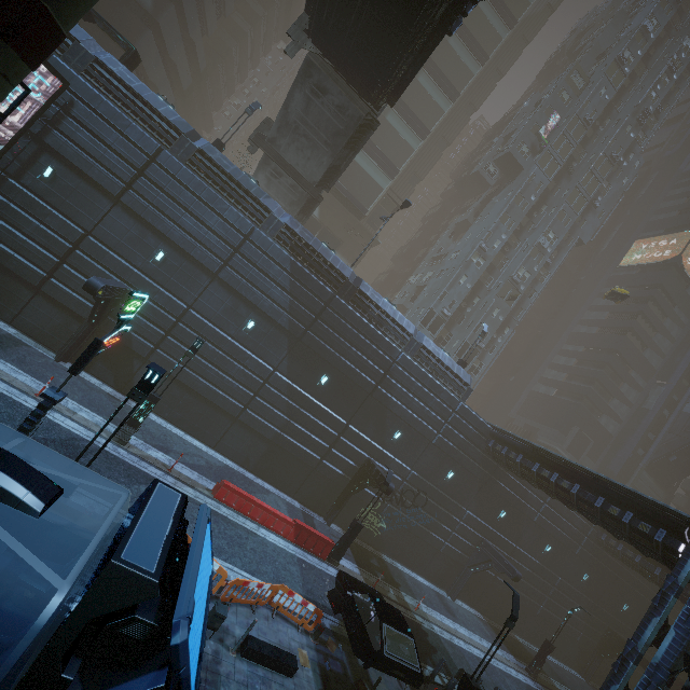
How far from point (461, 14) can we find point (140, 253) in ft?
59.3

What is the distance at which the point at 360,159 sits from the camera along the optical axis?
3816cm

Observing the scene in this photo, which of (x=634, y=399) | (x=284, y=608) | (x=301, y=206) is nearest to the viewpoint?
(x=284, y=608)

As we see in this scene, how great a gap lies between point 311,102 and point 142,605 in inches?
921

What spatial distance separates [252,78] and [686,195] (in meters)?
80.4

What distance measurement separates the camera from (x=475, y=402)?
57781mm

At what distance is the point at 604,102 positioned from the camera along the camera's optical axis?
4278 centimetres

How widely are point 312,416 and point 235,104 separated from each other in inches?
2851

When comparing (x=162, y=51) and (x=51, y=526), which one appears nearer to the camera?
(x=51, y=526)

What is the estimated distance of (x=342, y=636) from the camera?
13.5m

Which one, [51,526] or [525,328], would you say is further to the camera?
[525,328]

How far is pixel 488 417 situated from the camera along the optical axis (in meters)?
55.4

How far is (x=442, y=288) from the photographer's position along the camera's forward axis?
39.2 meters

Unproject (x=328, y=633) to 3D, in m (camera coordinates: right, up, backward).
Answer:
(-0.63, -10.93, -13.07)

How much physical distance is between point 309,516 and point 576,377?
1893 inches

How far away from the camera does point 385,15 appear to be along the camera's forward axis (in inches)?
531

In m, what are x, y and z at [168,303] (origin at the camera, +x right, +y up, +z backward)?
(-9.72, 2.29, -19.02)

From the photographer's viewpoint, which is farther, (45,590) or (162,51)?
(162,51)

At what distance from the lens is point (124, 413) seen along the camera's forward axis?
17.3 meters

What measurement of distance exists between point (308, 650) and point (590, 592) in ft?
105

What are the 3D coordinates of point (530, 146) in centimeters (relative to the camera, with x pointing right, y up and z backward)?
(2279, 2438, -4228)

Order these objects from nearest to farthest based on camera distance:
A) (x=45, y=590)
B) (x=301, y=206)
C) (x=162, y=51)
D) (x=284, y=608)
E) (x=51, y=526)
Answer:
(x=45, y=590) → (x=51, y=526) → (x=284, y=608) → (x=301, y=206) → (x=162, y=51)

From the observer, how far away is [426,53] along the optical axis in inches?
573
